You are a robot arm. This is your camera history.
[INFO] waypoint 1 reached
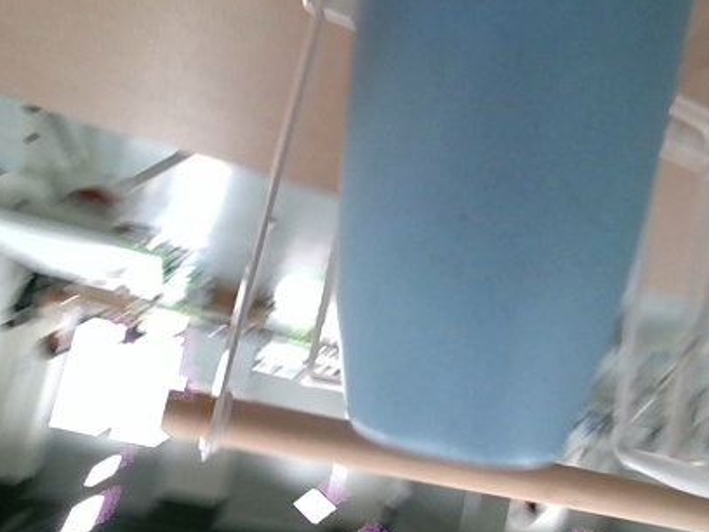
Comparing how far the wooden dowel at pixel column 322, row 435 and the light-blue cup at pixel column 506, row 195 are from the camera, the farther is the wooden dowel.
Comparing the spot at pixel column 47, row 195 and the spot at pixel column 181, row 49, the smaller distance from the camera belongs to the spot at pixel column 181, row 49.
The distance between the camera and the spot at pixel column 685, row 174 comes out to 0.365 metres.
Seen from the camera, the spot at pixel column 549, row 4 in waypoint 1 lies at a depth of 0.130 metres.
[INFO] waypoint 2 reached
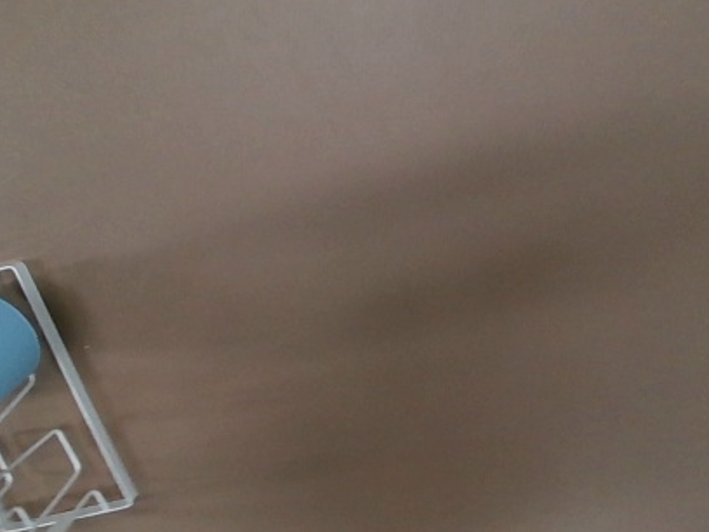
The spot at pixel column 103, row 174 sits 0.493 metres from the camera.
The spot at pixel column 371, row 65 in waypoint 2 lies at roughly 0.454 metres from the camera.
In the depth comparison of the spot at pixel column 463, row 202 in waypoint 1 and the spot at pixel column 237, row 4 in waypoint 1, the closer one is the spot at pixel column 463, row 202 in waypoint 1.
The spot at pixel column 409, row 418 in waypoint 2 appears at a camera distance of 0.532 metres.
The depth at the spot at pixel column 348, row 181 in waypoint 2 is 0.479 metres.
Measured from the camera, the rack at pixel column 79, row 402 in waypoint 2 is 0.550 metres away.
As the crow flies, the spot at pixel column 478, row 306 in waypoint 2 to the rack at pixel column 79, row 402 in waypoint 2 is 0.334 metres.
